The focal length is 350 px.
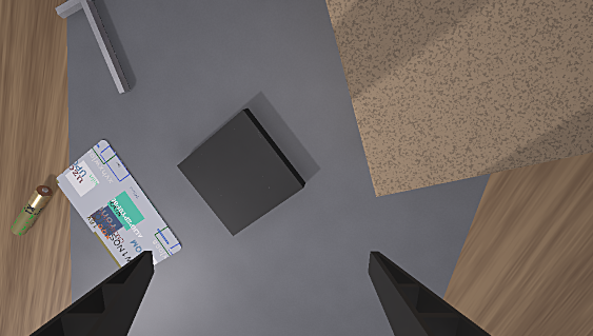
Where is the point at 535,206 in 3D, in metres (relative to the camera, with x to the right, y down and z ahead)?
(0.116, 0.019, 0.184)

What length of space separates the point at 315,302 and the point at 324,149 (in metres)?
0.10

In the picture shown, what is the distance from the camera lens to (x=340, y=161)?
0.633ft

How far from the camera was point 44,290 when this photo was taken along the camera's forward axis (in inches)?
10.08

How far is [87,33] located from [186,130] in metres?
0.08

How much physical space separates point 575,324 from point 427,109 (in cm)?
15.7

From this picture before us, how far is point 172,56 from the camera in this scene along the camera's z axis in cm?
19.3

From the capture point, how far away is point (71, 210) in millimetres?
232

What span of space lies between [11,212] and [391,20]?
28.2 centimetres

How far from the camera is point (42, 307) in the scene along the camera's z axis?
26.1cm

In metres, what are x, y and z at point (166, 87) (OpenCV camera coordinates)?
(-0.075, -0.046, 0.198)

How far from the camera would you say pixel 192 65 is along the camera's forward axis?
7.56 inches

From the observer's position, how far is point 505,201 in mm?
185

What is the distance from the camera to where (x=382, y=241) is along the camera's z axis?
201 millimetres
